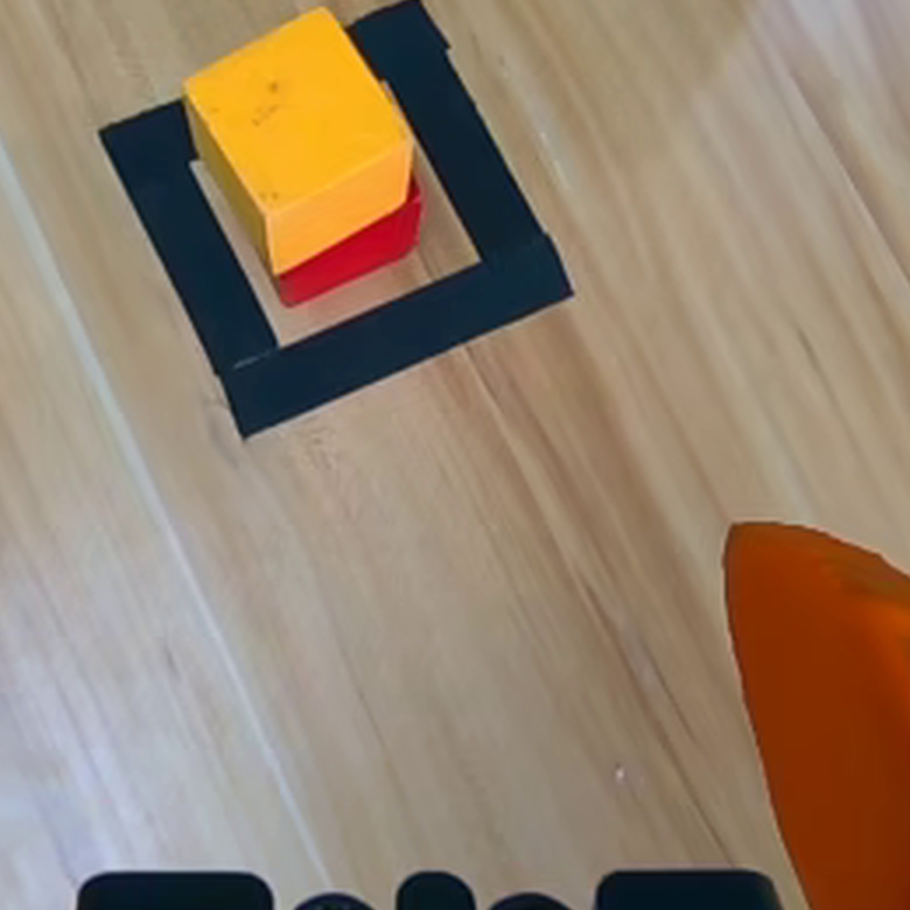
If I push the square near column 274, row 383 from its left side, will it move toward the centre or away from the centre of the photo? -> toward the centre
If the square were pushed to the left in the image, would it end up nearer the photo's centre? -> no
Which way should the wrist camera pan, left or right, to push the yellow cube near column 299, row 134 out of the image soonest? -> right
